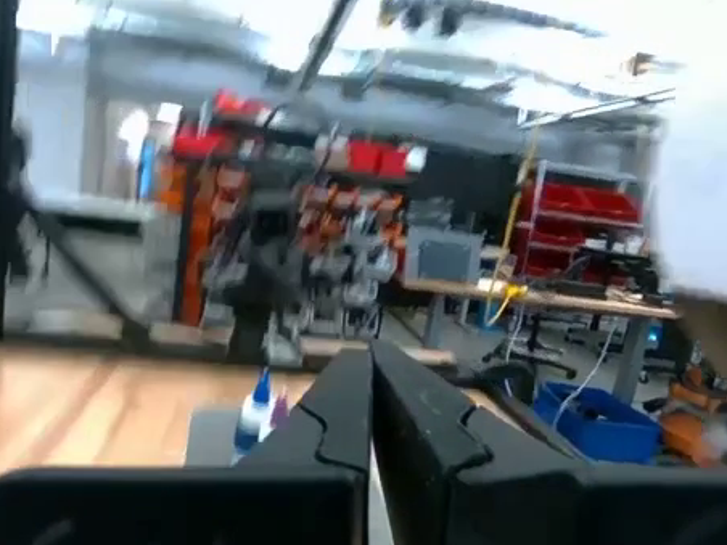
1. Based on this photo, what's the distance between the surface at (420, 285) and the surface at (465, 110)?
Roughly 3.07 metres.
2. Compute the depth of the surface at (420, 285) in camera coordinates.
Roughly 2.33 metres.
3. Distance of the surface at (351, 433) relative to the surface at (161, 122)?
Roughly 4.83 metres.
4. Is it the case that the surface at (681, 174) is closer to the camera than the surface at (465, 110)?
Yes.
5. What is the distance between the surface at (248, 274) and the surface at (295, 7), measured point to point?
Roughly 4.32 metres.
